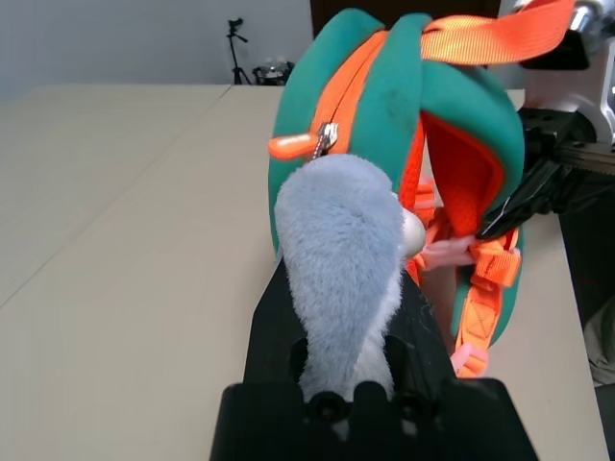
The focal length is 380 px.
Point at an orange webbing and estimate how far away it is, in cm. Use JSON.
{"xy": [468, 40], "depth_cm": 18.9}
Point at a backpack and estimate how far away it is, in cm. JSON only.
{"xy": [402, 86], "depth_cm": 18.0}
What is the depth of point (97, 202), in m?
0.54
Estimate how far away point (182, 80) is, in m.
2.27
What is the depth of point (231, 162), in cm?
58.6
